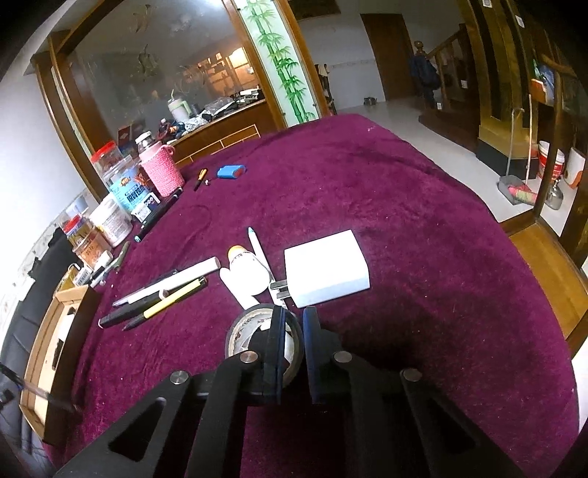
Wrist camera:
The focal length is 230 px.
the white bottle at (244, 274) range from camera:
18 cm.
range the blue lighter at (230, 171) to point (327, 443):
46 cm.
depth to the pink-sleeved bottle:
48 cm.
